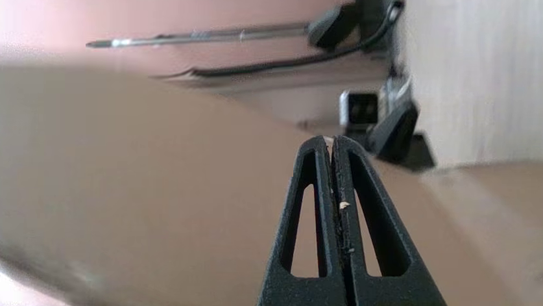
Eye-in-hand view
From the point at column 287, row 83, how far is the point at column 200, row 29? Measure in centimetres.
It's about 33.6 centimetres.
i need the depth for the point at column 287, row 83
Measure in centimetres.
Depth: 124.5 centimetres.
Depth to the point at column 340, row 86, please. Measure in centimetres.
I'd estimate 121.5 centimetres.
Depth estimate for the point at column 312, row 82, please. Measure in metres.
1.233 metres from the camera.
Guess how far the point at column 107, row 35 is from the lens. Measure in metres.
About 1.376 metres.
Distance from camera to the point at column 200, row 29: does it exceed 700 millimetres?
Yes
